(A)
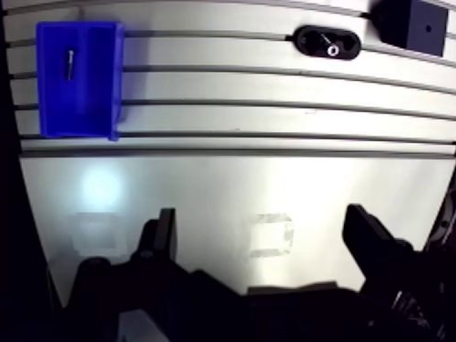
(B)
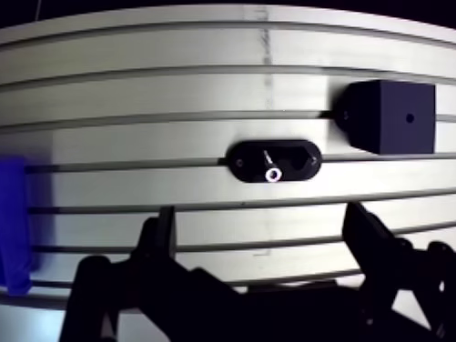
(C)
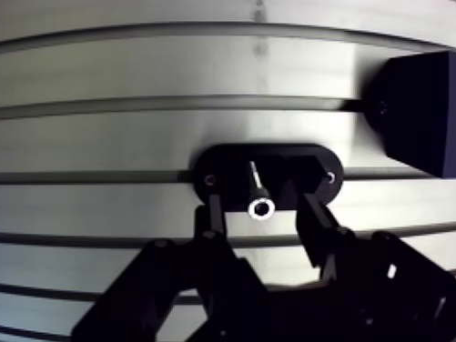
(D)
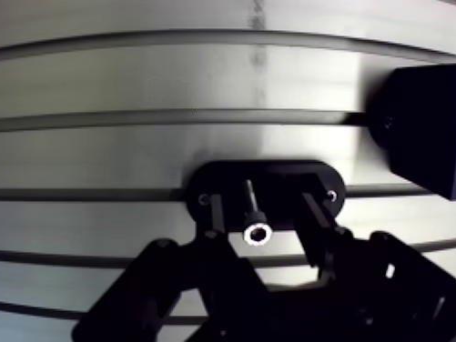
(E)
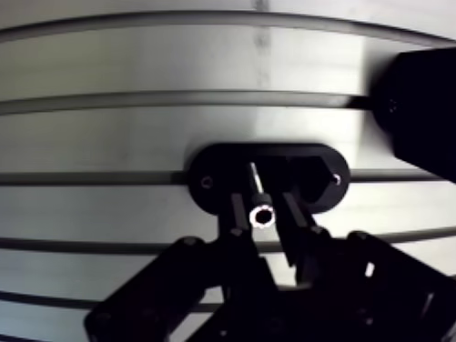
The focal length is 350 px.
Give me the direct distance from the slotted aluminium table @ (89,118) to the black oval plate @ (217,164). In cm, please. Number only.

8.5

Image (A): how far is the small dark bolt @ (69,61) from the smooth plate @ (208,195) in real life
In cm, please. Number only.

29.6

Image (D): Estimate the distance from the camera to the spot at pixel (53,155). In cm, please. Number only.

21.0

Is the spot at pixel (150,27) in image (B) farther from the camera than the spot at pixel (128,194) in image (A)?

no

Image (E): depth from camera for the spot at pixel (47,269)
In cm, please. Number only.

22.6

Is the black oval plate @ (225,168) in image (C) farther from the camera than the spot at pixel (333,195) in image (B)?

no

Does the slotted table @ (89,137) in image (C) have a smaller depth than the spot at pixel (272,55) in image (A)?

yes

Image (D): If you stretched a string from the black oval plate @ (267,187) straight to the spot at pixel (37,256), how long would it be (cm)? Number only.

17.7

